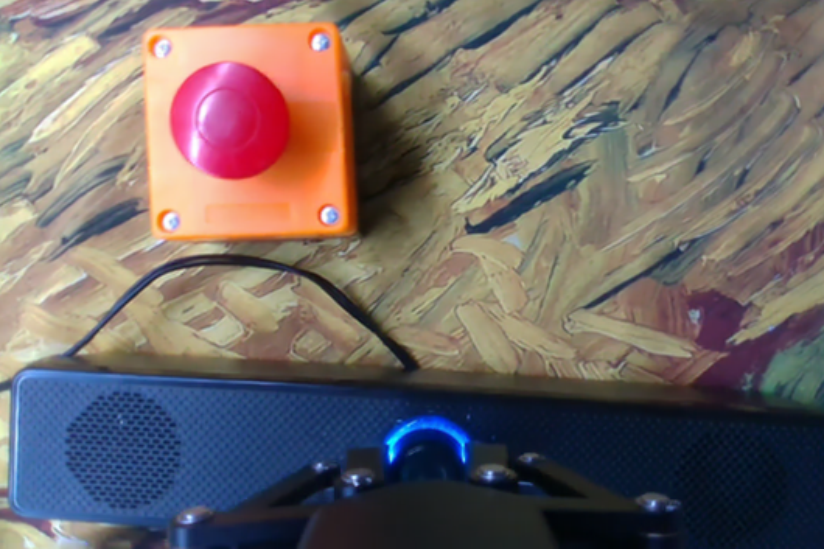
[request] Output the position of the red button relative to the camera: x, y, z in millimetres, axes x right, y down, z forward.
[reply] (-70, -52, 234)
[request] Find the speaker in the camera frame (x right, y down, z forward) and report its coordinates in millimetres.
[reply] (-107, 65, 268)
